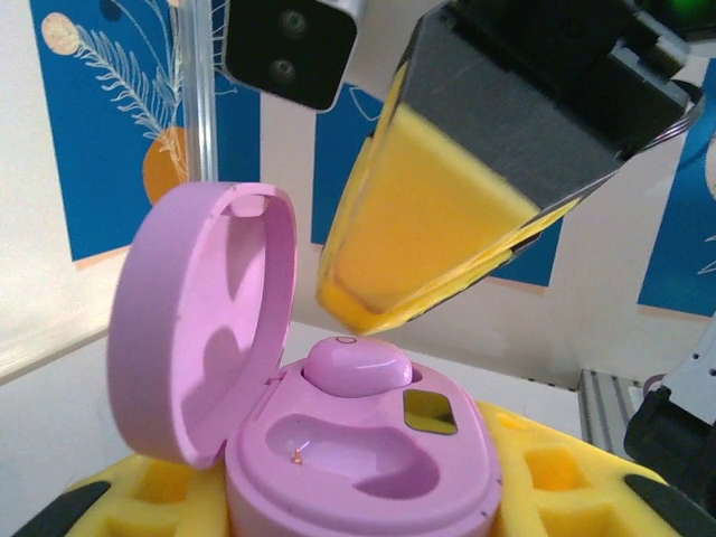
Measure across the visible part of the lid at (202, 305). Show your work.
True span ≈ 3.7 cm
Edge pixels: (170, 460), (229, 183)
Span in the image = √((229 − 170)² + (460 − 183)²) = 283 px
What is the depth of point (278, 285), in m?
0.094
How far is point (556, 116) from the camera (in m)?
0.098
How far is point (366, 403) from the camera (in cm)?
7.7
